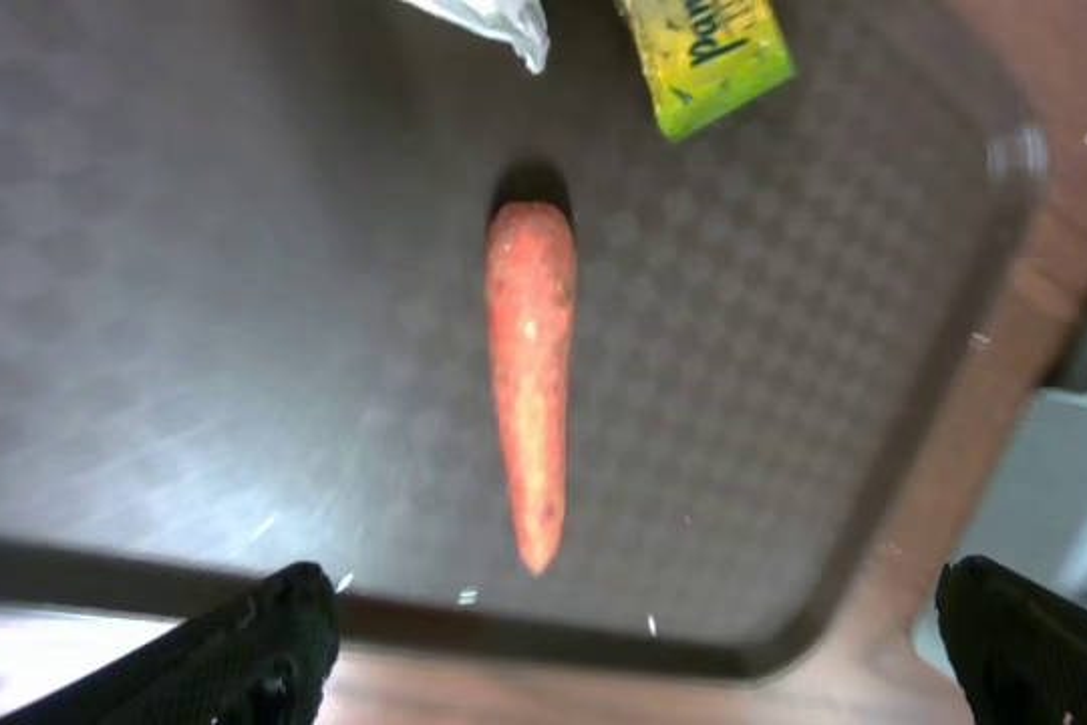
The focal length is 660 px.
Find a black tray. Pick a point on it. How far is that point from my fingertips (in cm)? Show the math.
Where the fingertips would meet: pixel (627, 596), depth ≈ 9.5 cm
Black tray: pixel (250, 152), depth ≈ 18.1 cm
Ahead = object depth - fingertip depth = 18.1 - 9.5 = 8.6 cm
Right of the fingertips ≈ -10.6 cm
Down from the fingertips ≈ -9.3 cm
Distance = √(ahead² + right² + down²) = √(8.6² + (-10.6)² + (-9.3)²) = 16.5 cm
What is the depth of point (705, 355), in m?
0.266
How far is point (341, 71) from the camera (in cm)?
18.5
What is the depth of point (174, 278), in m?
0.181
